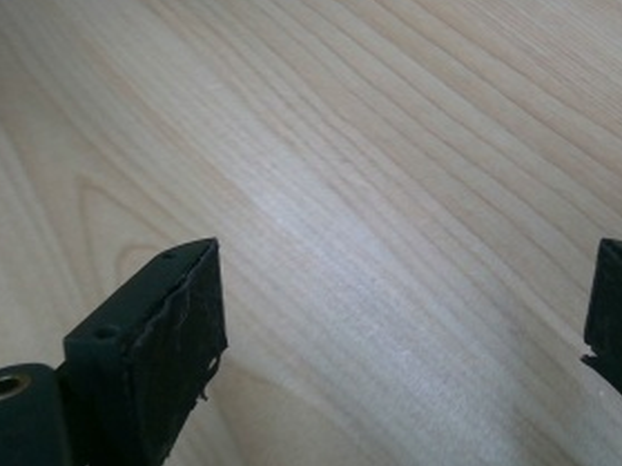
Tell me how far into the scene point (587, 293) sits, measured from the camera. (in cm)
about 12.0 centimetres
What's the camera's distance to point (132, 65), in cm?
about 18.1 centimetres
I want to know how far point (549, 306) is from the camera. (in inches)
about 4.7 inches
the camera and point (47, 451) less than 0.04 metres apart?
no
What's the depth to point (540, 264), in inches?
about 4.9 inches
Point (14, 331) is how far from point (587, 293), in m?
about 0.154 metres
